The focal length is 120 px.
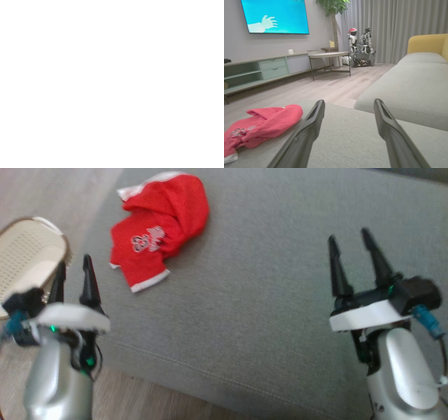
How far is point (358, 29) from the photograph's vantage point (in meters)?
3.77

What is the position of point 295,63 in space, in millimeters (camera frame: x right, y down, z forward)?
(-751, -374, 2440)

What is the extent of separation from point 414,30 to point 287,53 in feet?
9.84

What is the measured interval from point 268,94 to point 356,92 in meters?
1.33

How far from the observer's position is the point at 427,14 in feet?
8.88

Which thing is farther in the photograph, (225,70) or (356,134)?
(225,70)

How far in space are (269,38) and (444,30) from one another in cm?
363.9

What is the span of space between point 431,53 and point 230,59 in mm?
3131

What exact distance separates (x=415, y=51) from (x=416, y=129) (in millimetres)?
2595

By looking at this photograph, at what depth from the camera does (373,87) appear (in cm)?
69.0

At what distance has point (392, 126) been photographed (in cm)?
7.3

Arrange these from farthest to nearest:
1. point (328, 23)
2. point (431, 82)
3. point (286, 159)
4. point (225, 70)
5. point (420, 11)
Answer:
point (328, 23)
point (420, 11)
point (225, 70)
point (431, 82)
point (286, 159)

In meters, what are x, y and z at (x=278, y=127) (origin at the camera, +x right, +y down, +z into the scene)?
(-0.146, 0.110, 0.318)

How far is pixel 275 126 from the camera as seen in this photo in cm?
31.9

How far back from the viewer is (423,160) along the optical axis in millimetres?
51

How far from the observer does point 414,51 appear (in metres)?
2.38

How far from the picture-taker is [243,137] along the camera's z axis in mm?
301

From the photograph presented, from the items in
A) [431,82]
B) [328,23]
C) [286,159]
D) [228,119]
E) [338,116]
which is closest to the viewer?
[286,159]

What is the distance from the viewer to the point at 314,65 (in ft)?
9.10

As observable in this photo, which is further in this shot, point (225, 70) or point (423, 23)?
point (423, 23)

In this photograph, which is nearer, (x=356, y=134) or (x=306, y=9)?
(x=356, y=134)

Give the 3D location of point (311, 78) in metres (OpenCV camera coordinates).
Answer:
(-0.497, -0.104, 2.561)
